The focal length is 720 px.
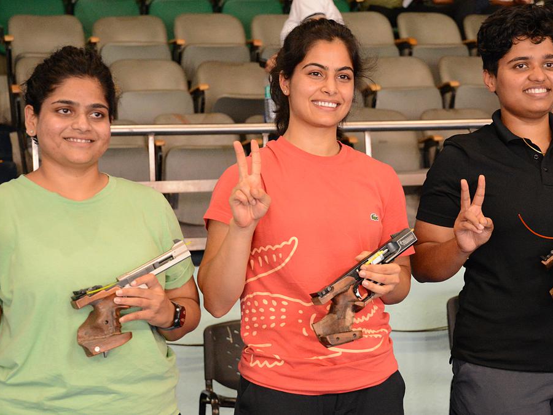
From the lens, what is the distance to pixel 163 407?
4.80 ft

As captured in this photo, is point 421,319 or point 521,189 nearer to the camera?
point 521,189

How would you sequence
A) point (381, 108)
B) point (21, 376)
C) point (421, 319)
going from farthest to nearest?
1. point (381, 108)
2. point (421, 319)
3. point (21, 376)

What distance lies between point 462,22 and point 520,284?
175 inches

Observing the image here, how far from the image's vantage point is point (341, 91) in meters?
1.58

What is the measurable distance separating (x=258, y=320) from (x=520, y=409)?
626 mm

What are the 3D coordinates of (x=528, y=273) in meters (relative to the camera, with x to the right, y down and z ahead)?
(0.58, 0.15, 1.64)

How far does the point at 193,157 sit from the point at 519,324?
212 centimetres

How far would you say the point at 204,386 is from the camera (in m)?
2.79

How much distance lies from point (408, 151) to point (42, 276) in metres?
2.79

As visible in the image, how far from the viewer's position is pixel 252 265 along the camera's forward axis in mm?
1508

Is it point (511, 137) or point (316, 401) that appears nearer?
point (316, 401)

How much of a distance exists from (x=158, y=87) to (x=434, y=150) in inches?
67.4

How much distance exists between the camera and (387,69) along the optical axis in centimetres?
463

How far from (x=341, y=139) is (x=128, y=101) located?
8.22 ft

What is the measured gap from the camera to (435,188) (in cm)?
170

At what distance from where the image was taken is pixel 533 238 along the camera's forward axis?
1628mm

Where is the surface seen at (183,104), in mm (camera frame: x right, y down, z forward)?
(-531, -586, 4100)

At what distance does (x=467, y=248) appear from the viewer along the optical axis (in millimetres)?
1561

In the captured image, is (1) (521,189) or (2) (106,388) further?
(1) (521,189)

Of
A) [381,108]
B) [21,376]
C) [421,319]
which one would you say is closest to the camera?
[21,376]

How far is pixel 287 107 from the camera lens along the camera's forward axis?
1.71 m

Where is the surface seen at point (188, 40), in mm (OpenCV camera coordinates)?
(-619, -1182, 5076)
